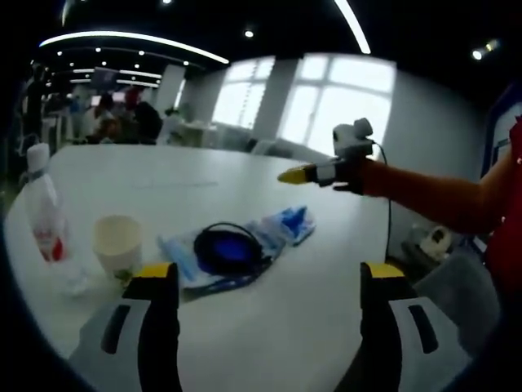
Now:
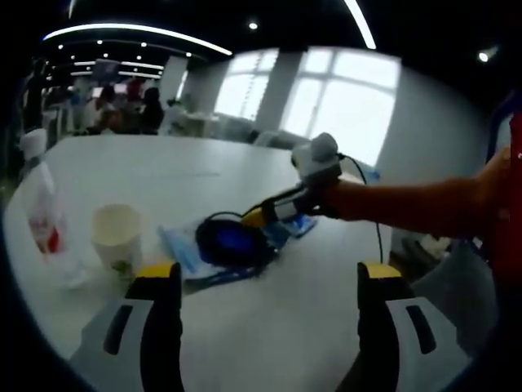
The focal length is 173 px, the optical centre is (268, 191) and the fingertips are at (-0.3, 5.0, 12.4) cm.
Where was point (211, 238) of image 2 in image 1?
[209, 248]
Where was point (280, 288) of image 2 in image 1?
[277, 295]
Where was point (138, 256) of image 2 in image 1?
[138, 265]
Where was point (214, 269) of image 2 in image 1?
[212, 278]
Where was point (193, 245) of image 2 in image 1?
[192, 255]
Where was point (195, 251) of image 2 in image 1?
[193, 261]
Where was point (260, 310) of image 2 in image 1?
[257, 317]
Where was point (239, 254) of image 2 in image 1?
[236, 263]
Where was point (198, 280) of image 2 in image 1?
[196, 288]
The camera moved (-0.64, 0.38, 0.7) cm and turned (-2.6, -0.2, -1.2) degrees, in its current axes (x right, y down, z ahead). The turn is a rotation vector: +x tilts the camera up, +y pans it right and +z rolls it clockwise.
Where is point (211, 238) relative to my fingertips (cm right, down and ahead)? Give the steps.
In image 1: (209, 248)
Lens distortion: small
Without the rotation = (209, 248) rotated by (2.6, 0.2, 1.2) degrees = (209, 238)
Shift in x = 209 - 211 = -2 px, too small to triangulate
Depth ≈ 25.6 cm
Right of the camera ≈ -8.9 cm
Down from the camera ≈ 7.3 cm
From the fingertips = (right, down, depth) - fingertips = (-8.9, 7.3, 25.6) - (-0.3, 5.0, 12.4) = (-8.6, 2.3, 13.2) cm
Between the fingers? no
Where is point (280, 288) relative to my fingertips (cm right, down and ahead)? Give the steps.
In image 1: (277, 295)
Lens distortion: too large to triangulate
Depth ≈ 22.3 cm
Right of the camera ≈ 1.9 cm
Down from the camera ≈ 14.1 cm
From the fingertips = (right, down, depth) - fingertips = (1.9, 14.1, 22.3) - (-0.3, 5.0, 12.4) = (2.2, 9.1, 9.9) cm
Between the fingers? no
